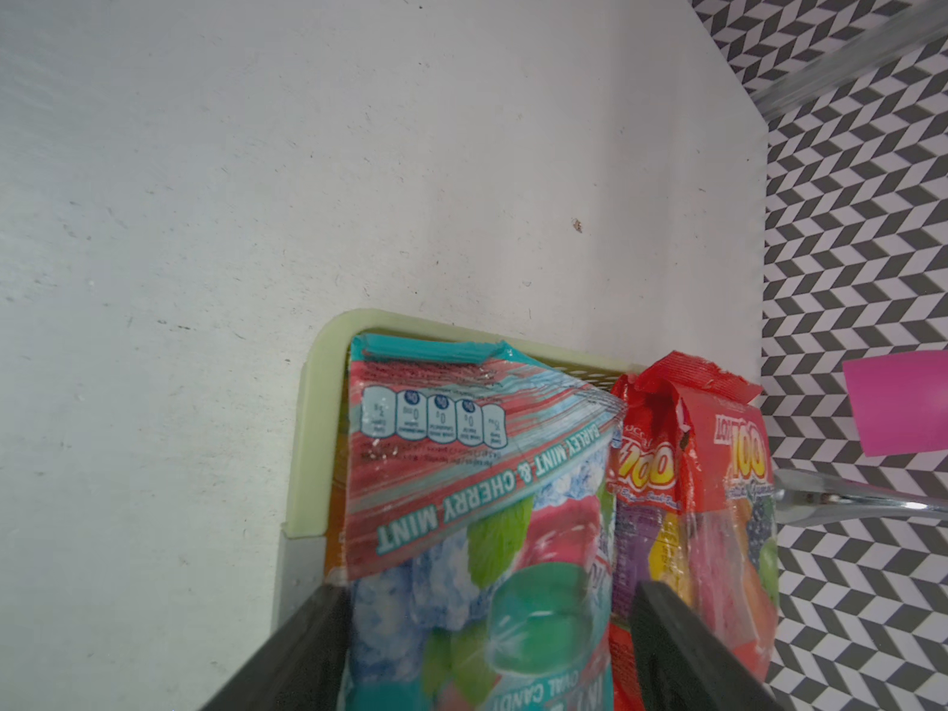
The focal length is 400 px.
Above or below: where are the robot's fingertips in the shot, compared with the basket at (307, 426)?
below
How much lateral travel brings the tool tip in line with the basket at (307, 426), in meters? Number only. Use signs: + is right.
-0.05
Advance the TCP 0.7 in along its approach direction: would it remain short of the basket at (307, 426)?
yes
